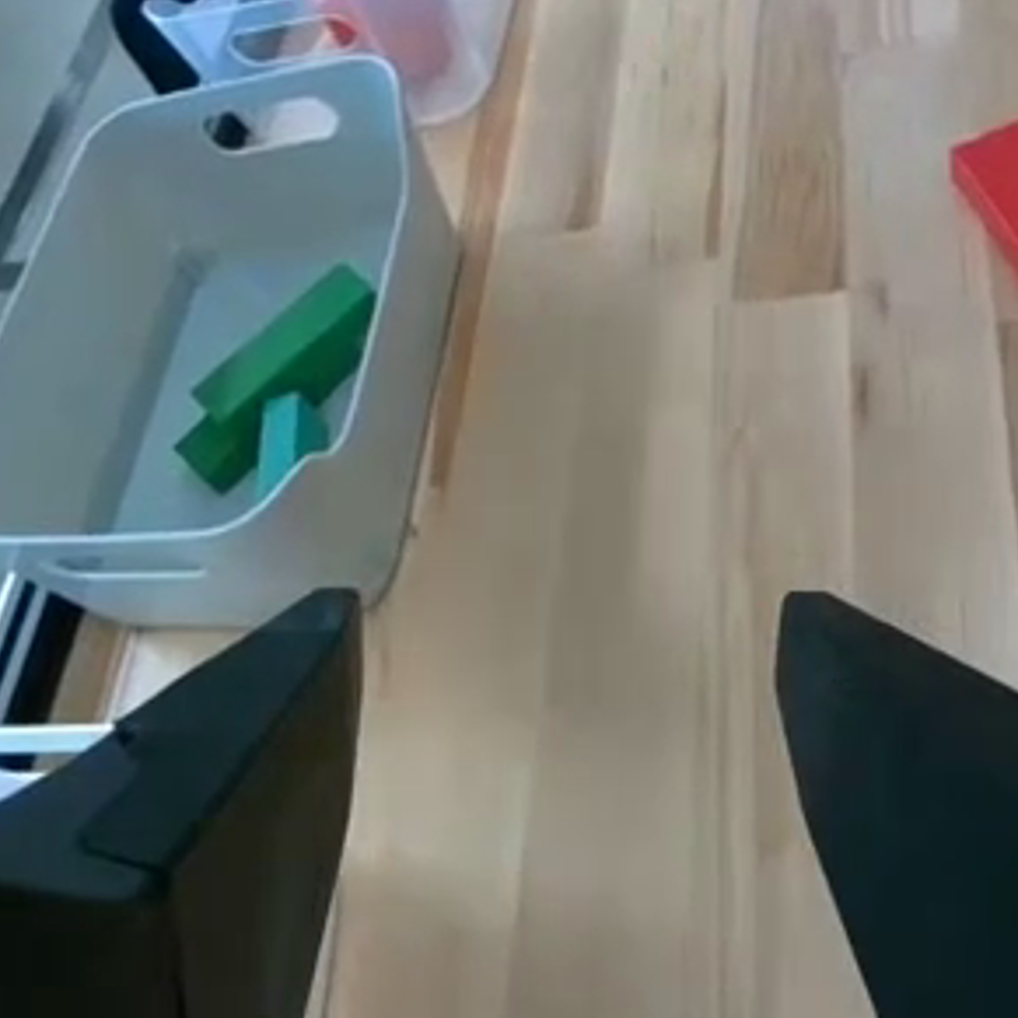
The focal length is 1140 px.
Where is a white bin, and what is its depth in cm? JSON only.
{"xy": [194, 232], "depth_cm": 48.5}
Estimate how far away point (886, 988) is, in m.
0.09
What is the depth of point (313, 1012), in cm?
31.2
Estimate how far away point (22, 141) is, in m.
2.52
